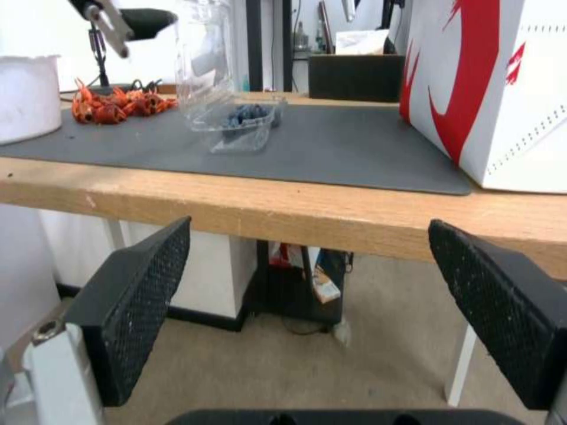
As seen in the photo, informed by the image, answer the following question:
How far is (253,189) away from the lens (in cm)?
26.6

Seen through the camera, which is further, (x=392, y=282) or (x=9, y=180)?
(x=392, y=282)

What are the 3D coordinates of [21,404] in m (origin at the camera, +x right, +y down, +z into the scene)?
(-0.053, 0.029, 0.057)

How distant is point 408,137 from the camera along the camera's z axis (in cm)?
40.3

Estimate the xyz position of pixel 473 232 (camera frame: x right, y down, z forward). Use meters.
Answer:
(0.133, 0.009, 0.200)

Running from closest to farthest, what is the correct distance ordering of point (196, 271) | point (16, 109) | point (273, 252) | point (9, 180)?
point (9, 180), point (16, 109), point (196, 271), point (273, 252)

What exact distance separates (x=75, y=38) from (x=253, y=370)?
1063 millimetres

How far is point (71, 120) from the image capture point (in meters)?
0.532

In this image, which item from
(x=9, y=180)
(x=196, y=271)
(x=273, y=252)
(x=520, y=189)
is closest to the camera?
(x=520, y=189)

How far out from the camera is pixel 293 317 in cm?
120.8

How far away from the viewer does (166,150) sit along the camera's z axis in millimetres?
368

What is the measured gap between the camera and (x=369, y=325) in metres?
1.225

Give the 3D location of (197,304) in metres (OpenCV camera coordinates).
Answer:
(-0.378, 0.291, 1.231)

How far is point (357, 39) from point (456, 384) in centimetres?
86.7

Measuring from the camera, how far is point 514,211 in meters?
0.223

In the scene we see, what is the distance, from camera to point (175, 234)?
0.102 meters

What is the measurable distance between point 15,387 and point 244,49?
1137 mm

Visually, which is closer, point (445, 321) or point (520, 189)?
point (520, 189)

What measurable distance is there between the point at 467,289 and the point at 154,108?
0.606m

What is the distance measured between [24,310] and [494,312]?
1.696 metres

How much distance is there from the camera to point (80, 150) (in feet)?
1.228

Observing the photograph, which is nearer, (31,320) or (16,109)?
(16,109)

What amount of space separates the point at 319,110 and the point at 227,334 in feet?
2.859
